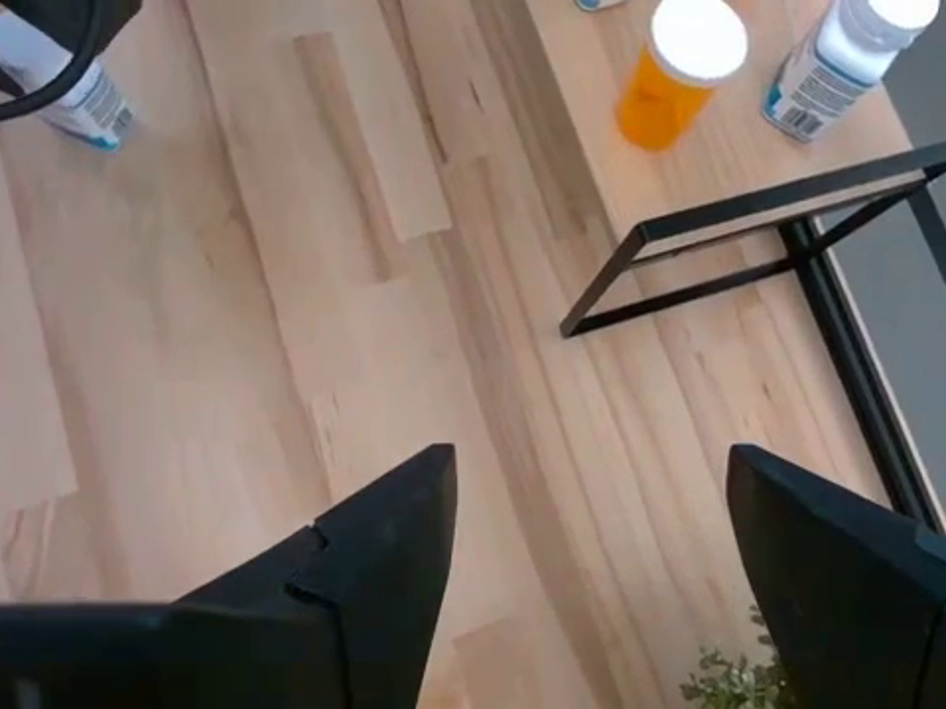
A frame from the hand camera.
Query: To place a caption next to the orange bottle located at [694, 50] outside the gap between the orange bottle located at [694, 50] and the gripper, should it sit to the right or left of the orange bottle located at [694, 50]? Answer in JSON.
Result: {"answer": "right"}
Query: To move the white bottle located at [834, 67] away from the middle of the image, do I slide it left or right? Answer in JSON.
Result: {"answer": "right"}
